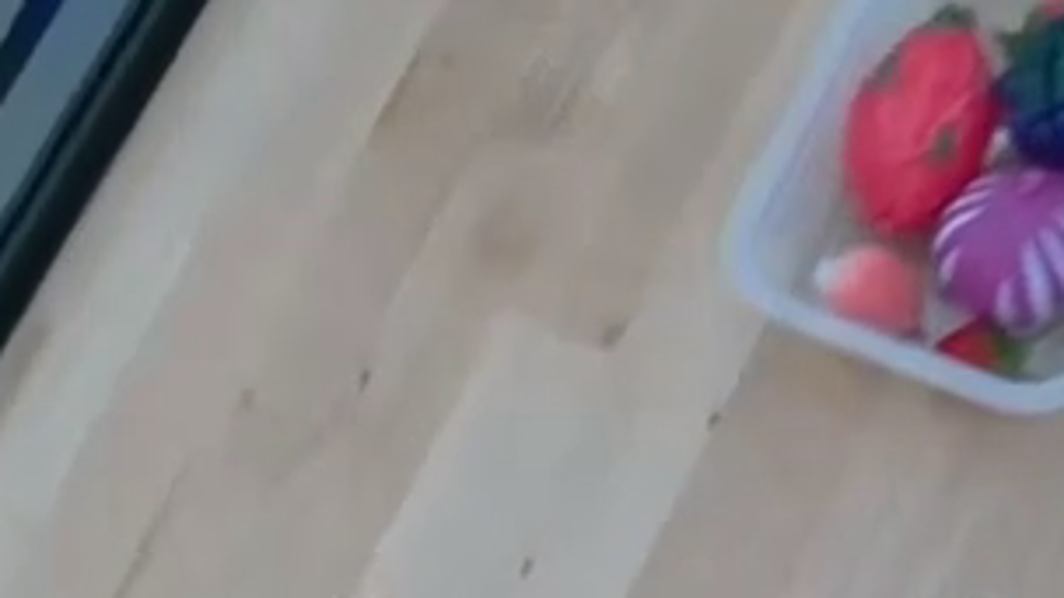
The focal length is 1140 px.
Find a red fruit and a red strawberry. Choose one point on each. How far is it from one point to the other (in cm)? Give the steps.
Red fruit: at (925, 110), depth ≈ 35.6 cm
Red strawberry: at (971, 344), depth ≈ 36.1 cm
Offset across the image ≈ 7.5 cm
Depth offset = 36.1 - 35.6 = 0.5 cm
Total distance = sqrt(offset across the image^2 + depth offset^2) = sqrt(7.5^2 + 0.5^2) = 7.5 cm
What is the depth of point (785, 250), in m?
0.383
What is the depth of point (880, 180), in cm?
36.1
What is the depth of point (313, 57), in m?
0.482
